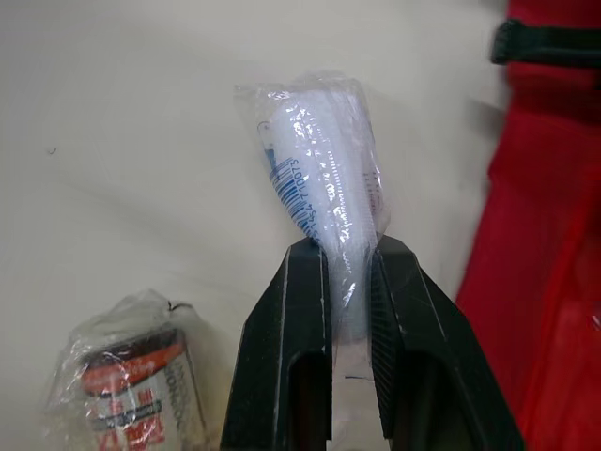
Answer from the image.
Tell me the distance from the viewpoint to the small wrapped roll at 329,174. about 0.092m
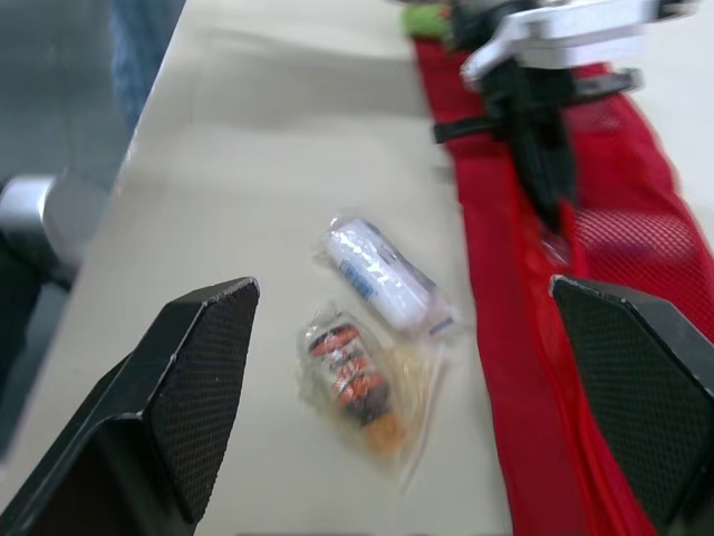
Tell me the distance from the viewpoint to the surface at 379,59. about 0.351m
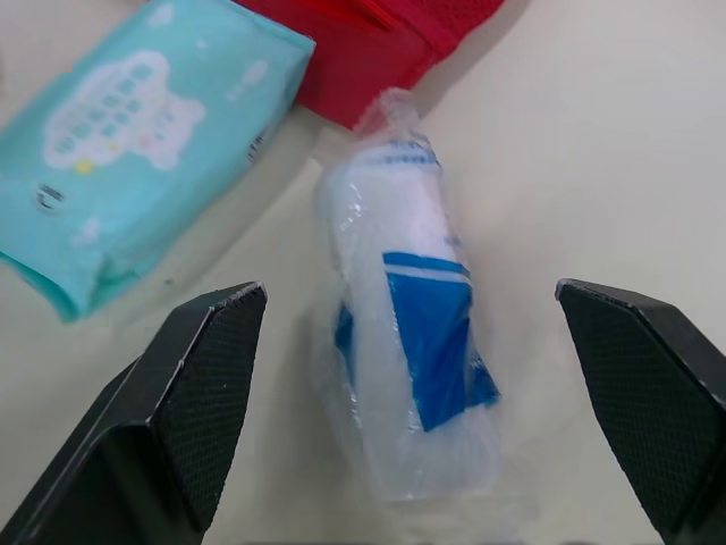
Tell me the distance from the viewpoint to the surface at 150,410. about 0.057m
